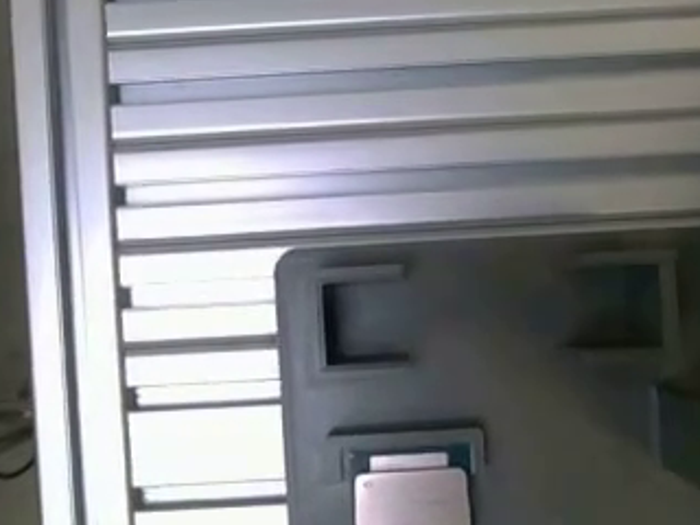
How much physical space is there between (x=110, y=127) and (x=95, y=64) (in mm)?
25

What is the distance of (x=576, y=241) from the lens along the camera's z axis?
0.327m

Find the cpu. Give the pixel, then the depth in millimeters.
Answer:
(412, 515), 309 millimeters

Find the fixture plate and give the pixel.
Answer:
(593, 366)

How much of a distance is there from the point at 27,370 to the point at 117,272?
909 millimetres

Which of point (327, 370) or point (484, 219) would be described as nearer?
point (327, 370)

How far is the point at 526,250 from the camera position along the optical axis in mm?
328

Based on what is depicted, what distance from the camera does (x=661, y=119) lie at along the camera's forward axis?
0.336 meters

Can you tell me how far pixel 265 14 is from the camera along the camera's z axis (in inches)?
13.32

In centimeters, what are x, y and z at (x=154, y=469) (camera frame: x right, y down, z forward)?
(-7.7, 8.1, 33.3)

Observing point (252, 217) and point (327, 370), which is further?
point (252, 217)

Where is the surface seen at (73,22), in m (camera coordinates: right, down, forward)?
(-0.107, -0.093, 0.339)

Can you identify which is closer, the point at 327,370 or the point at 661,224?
the point at 327,370

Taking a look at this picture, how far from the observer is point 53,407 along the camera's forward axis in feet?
1.087

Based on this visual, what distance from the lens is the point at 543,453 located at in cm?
32.5

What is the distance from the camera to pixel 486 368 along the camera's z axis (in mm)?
326

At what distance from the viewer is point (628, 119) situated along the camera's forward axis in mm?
336

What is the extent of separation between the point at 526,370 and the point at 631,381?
0.040 meters

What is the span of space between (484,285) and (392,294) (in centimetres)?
3.5
